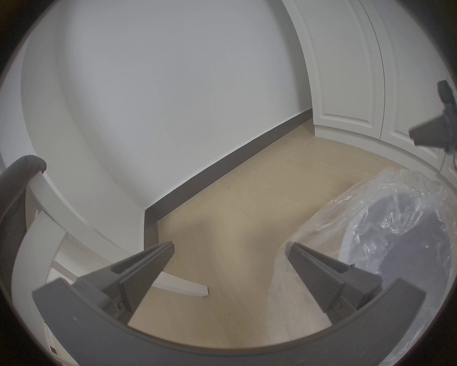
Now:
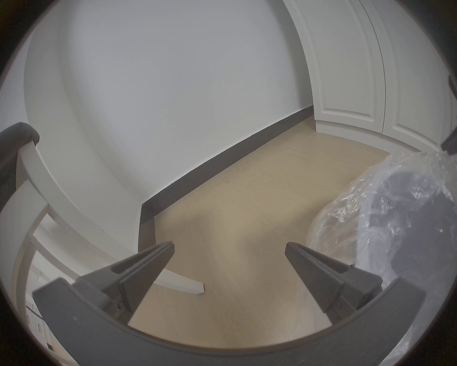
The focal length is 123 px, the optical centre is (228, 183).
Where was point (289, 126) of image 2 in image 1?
[288, 130]
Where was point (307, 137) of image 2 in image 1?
[306, 142]
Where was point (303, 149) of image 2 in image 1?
[302, 155]
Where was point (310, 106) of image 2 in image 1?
[309, 109]
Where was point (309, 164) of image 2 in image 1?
[307, 170]
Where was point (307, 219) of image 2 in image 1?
[304, 226]
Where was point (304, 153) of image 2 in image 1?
[302, 159]
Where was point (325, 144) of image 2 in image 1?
[323, 149]
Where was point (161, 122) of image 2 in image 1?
[163, 130]
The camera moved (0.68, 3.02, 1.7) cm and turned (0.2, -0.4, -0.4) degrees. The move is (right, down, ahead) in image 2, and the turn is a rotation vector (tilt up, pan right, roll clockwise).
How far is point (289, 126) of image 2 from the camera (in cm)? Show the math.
Same point in image 1: (288, 130)
Lens distortion: too large to triangulate
Depth by eye ≈ 79.8 cm
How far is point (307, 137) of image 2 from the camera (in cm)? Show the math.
Same point in image 1: (306, 142)
Lens distortion: too large to triangulate
Depth by eye ≈ 64.5 cm
